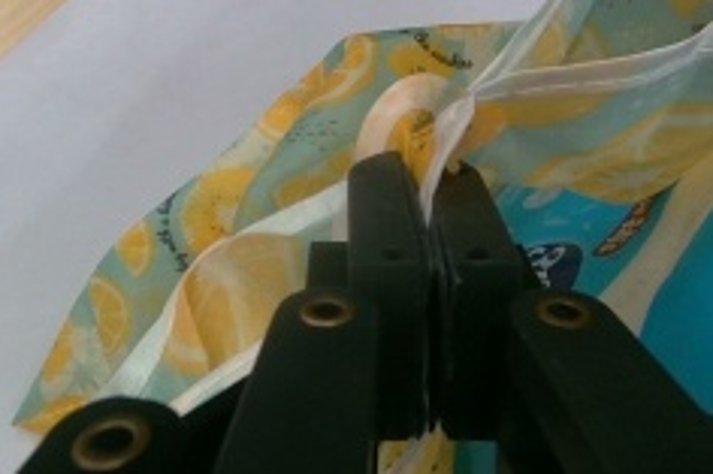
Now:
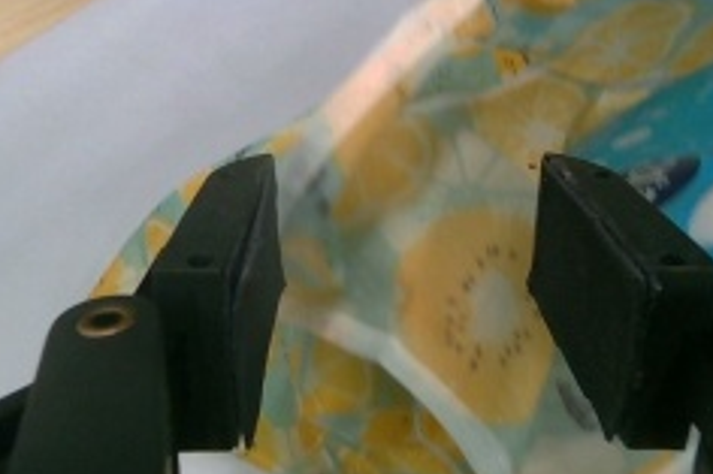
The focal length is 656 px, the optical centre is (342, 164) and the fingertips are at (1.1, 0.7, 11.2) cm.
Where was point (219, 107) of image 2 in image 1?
[164, 136]
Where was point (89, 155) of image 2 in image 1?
[39, 206]
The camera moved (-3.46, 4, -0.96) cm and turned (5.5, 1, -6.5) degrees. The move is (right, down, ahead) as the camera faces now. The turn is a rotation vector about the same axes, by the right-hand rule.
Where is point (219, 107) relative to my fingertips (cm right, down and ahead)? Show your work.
In image 1: (164, 136)
Lens distortion: small
With the camera's turn undone = (164, 136) rotated by (-5.5, -1, 6.5) degrees = (153, 178)
Shift in y = 178 - 107 = 71 px
Pixels from centre = 178 - 164 = 14 px
Depth = (focal length * move down - pixels from centre * move ahead) / shift = (656 * 4 - 14 * (-0.96)) / 71 = (2624 - (-13.44)) / 71 = 2637.44 / 71 = 37.1 cm
Right of the camera = (x - centre x) * depth / focal length = (219 - 342) * 37.1 / 656 = -7.0 cm
Down from the camera = (y - centre y) * depth / focal length = (107 - 164) * 37.1 / 656 = -3.2 cm
Offset = (right, down, depth) - fingertips = (-7.0, -3.2, 37.1) - (1.1, 0.7, 11.2) = (-8.1, -3.9, 25.9) cm
Would closing now pinch that exact spot? no
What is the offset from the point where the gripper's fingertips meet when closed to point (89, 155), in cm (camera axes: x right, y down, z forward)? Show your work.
In image 1: (39, 206)
Lens distortion: small
With the camera's turn undone = (39, 206) rotated by (-5.5, -1, 6.5) degrees = (16, 234)
Shift in y = 234 - 155 = 79 px
Pixels from centre = 234 - 164 = 70 px
Depth = (focal length * move down - pixels from centre * move ahead) / shift = (656 * 4 - 70 * (-0.96)) / 79 = (2624 - (-67.2)) / 79 = 2691.2 / 79 = 34.1 cm
Right of the camera = (x - centre x) * depth / focal length = (89 - 342) * 34.1 / 656 = -13.2 cm
Down from the camera = (y - centre y) * depth / focal length = (155 - 164) * 34.1 / 656 = -0.5 cm
Offset = (right, down, depth) - fingertips = (-13.2, -0.5, 34.1) - (1.1, 0.7, 11.2) = (-14.3, -1.2, 22.9) cm
Would closing now pinch that exact spot? no
